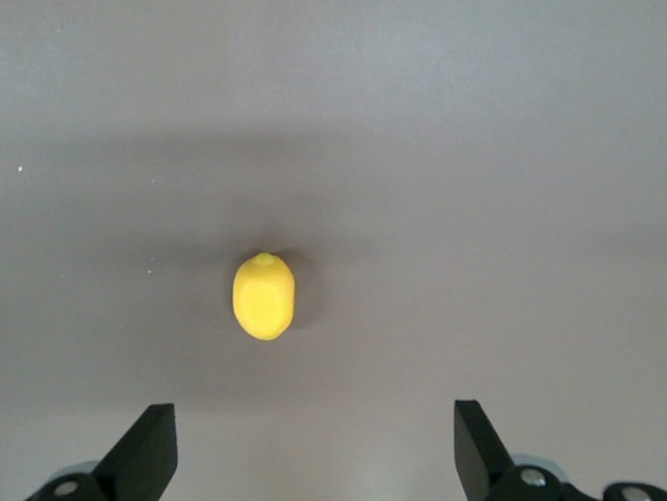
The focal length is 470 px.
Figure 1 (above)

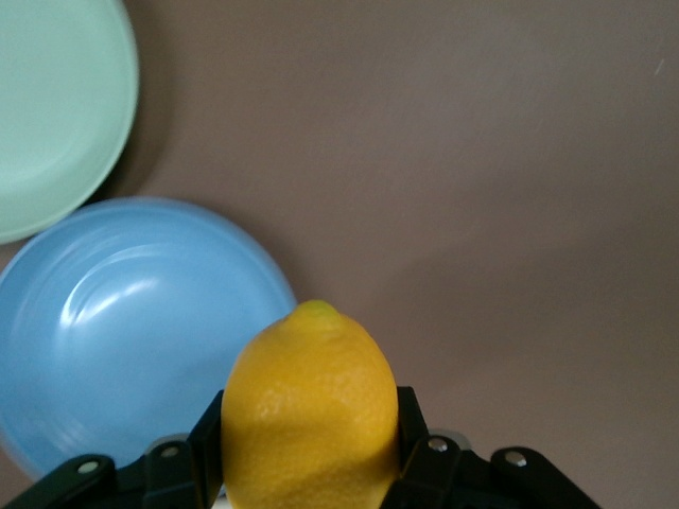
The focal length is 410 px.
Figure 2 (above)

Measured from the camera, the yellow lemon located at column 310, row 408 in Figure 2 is 0.119 metres away.
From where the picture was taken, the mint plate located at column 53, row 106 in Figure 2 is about 0.264 metres away.
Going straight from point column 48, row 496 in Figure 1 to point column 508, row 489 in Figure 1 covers 0.099 metres.
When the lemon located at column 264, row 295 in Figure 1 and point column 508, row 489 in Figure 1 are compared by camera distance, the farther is the lemon located at column 264, row 295 in Figure 1.
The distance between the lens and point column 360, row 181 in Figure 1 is 0.472 metres.
